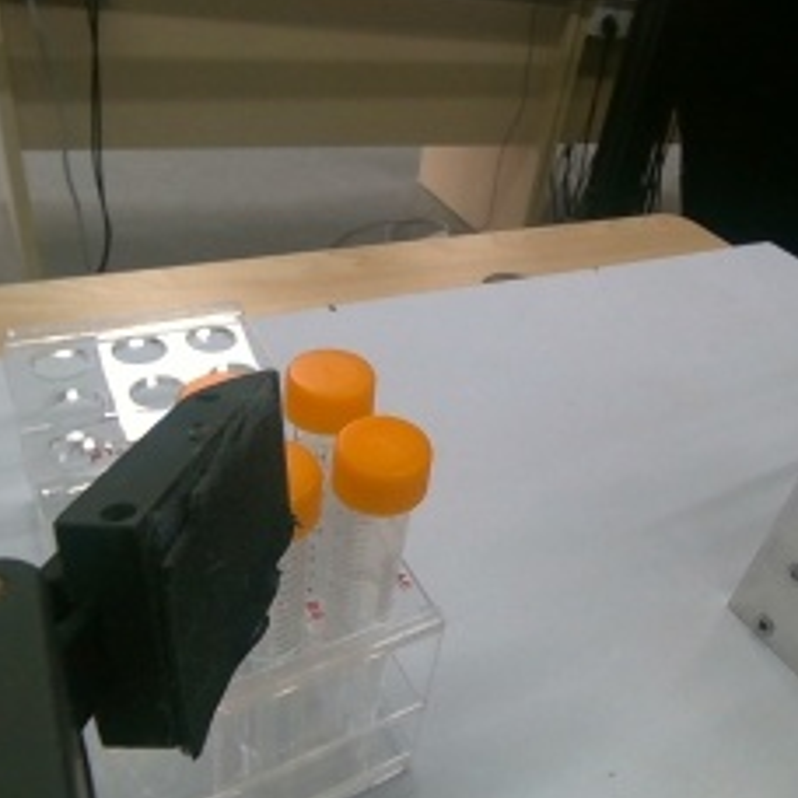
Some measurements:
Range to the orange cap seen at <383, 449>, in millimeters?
159 mm, roughly.
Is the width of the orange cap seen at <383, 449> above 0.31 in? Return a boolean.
True
